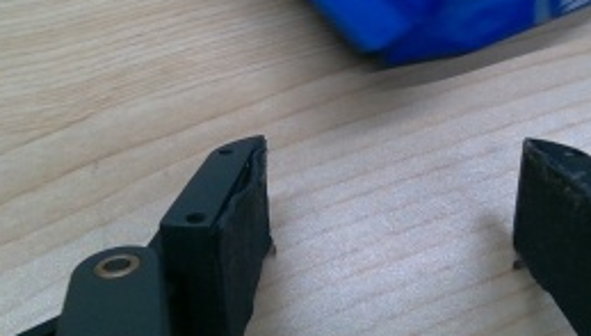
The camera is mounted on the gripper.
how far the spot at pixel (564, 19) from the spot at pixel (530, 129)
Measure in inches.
Close to 1.6 inches.
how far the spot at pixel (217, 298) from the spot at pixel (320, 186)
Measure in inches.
Close to 2.1 inches.
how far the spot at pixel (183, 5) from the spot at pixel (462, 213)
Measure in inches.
Close to 3.9 inches.
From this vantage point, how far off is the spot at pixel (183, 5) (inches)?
Maybe 5.8 inches.
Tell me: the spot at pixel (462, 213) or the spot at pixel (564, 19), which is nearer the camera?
The spot at pixel (462, 213).
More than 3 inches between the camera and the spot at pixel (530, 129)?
yes
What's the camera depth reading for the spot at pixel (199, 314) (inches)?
That's 2.7 inches.
